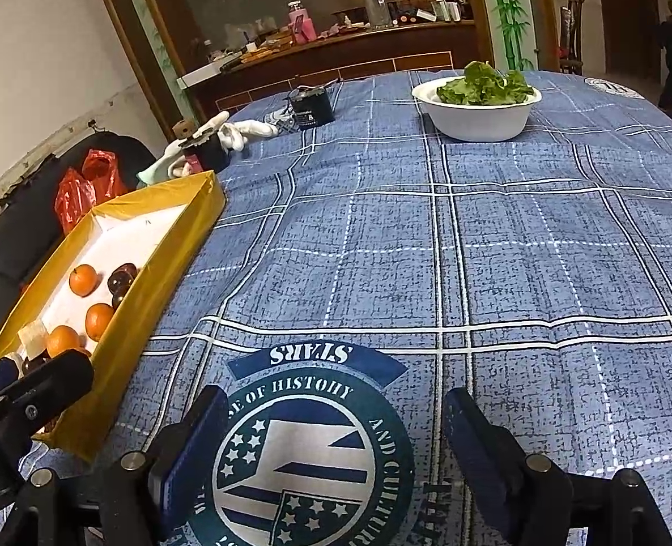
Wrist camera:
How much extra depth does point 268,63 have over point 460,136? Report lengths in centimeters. 78.4
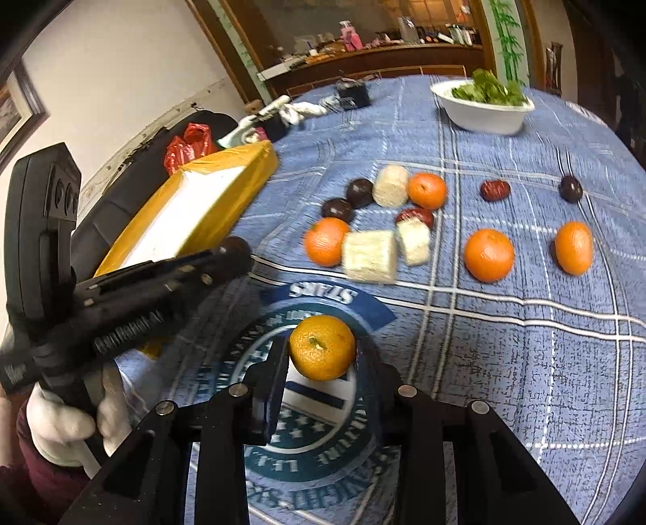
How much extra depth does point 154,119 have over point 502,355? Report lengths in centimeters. 91.3
